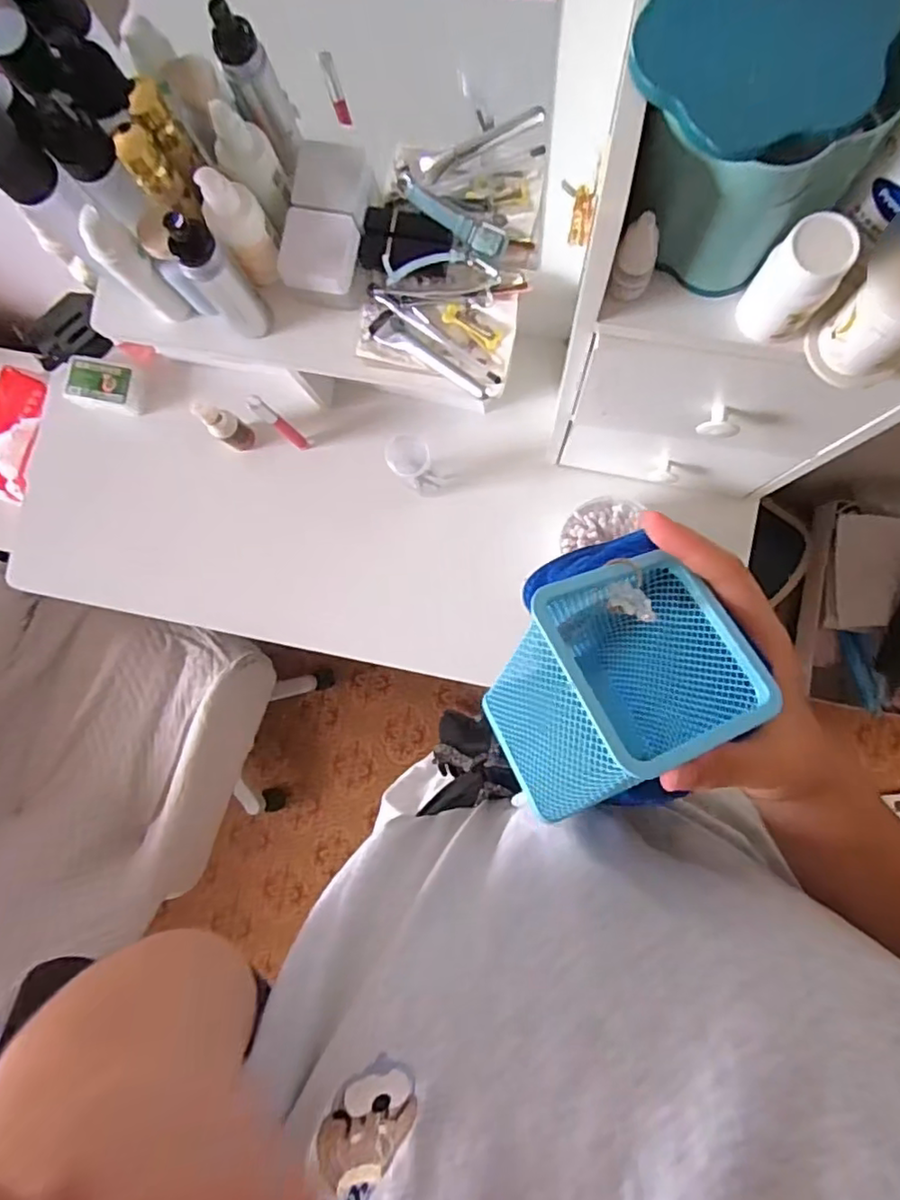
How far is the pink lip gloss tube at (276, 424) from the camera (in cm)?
60.9
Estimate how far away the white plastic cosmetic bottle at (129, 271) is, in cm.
51.4
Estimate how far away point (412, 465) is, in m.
0.602
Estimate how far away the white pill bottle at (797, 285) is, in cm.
31.4
